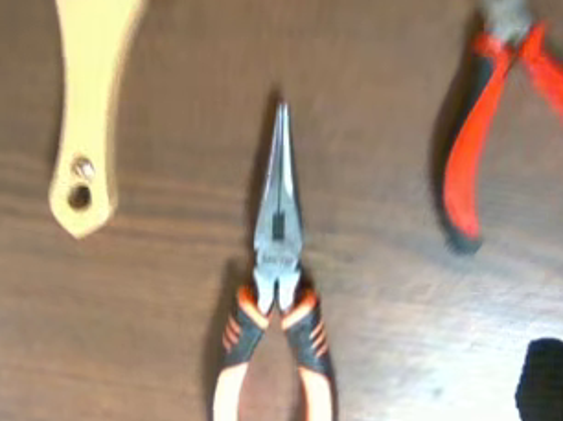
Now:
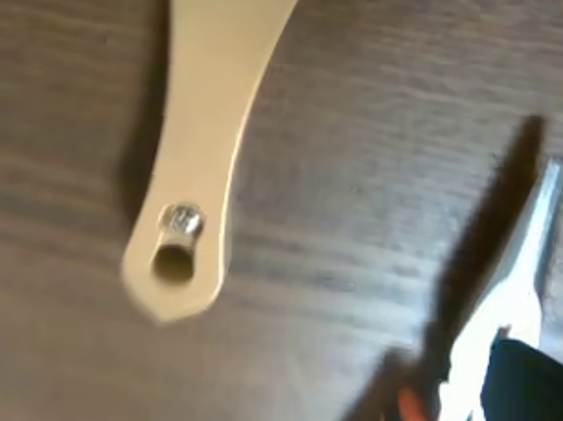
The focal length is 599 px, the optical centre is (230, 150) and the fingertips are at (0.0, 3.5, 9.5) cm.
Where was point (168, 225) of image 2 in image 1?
[74, 172]
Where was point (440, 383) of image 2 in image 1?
[254, 269]
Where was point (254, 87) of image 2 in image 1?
[107, 83]
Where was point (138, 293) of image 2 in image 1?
[61, 218]
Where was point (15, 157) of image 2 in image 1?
out of view
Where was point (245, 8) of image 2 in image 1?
[98, 43]
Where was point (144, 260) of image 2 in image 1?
[62, 196]
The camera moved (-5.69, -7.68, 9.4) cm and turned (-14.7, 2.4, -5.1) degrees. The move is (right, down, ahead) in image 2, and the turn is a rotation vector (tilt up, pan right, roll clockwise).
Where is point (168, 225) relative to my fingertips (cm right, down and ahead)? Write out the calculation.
In image 1: (74, 172)
Lens distortion: small
Without the rotation = (74, 172) rotated by (14.7, -2.4, 5.1) degrees = (48, 0)
Disparity in y = 0 - 225 = -225 px
Pixels from centre = 0 - 150 = -150 px
Depth = (focal length * move down - pixels from centre * move ahead) / disparity = (599 * (-7.68) - (-150) * 9.4) / (-225) = (-4600.32 - (-1410)) / (-225) = -3190.32 / (-225) = 14.2 cm
Right of the camera = (x - centre x) * depth / focal length = (168 - 230) * 14.2 / 599 = -1.5 cm
Down from the camera = (y - centre y) * depth / focal length = (225 - 150) * 14.2 / 599 = 1.8 cm
From the fingertips = (right, down, depth) - fingertips = (-1.5, 1.8, 14.2) - (0.0, 3.5, 9.5) = (-1.5, -1.7, 4.7) cm
Between the fingers? no
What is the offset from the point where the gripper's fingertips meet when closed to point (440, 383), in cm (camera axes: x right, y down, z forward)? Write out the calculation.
In image 1: (254, 269)
Lens distortion: small
Without the rotation = (254, 269) rotated by (14.7, -2.4, 5.1) degrees = (225, 114)
Disparity in y = 114 - 383 = -269 px
Pixels from centre = 114 - 150 = -36 px
Depth = (focal length * move down - pixels from centre * move ahead) / disparity = (599 * (-7.68) - (-36) * 9.4) / (-269) = (-4600.32 - (-338.4)) / (-269) = -4261.92 / (-269) = 15.8 cm
Right of the camera = (x - centre x) * depth / focal length = (440 - 230) * 15.8 / 599 = 5.5 cm
Down from the camera = (y - centre y) * depth / focal length = (383 - 150) * 15.8 / 599 = 6.1 cm
From the fingertips = (right, down, depth) - fingertips = (5.5, 6.1, 15.8) - (0.0, 3.5, 9.5) = (5.5, 2.6, 6.3) cm
Between the fingers? no
